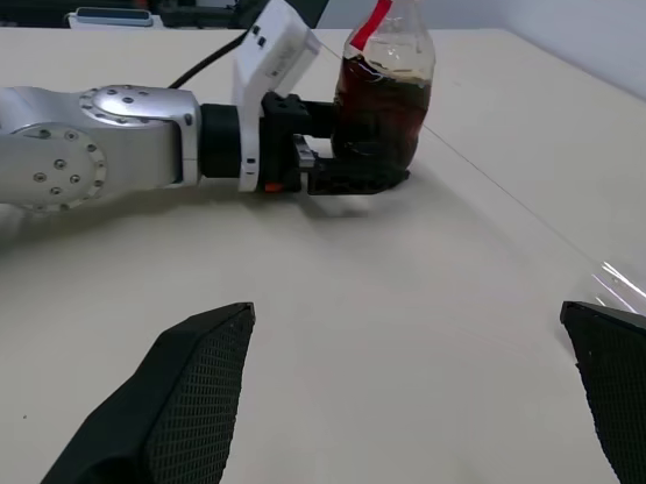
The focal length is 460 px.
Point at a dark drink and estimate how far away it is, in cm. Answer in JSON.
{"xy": [382, 109], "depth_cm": 31.5}
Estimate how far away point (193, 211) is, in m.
0.319
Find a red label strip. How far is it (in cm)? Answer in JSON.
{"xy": [380, 16], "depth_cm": 30.6}
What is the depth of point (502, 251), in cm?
34.5
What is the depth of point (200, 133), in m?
0.289
